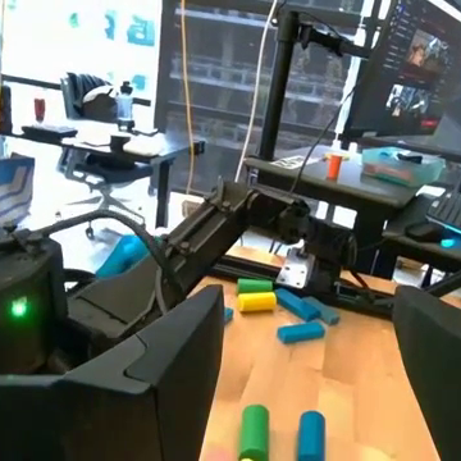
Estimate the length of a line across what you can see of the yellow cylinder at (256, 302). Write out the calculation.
Actual size: about 6.4 cm
Opposite edges: (238, 303), (275, 301)
Size in pixels = sqrt((275 - 238)^2 + (303 - 301)^2) = 37 px
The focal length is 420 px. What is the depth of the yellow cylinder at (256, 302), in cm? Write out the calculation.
Distance = focal length * actual size / size in pixels = 420 * 6.4 / 37 = 72.6 cm
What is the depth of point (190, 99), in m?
3.433
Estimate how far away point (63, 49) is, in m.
3.463
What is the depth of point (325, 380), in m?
0.566
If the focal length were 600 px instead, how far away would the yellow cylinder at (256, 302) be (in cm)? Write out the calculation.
Distance = focal length * actual size / size in pixels = 600 * 6.4 / 37 = 103.8 cm
